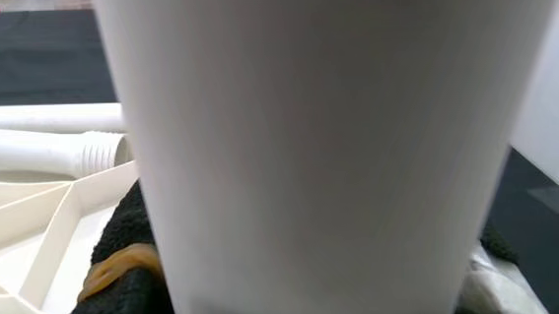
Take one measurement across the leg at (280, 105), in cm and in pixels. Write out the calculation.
Physical size: about 5.0 cm
Endpoints: (122, 105), (520, 105)
Size in pixels = 520 - 122 = 398 px
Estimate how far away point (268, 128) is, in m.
0.04
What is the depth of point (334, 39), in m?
0.04
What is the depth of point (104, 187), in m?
0.33
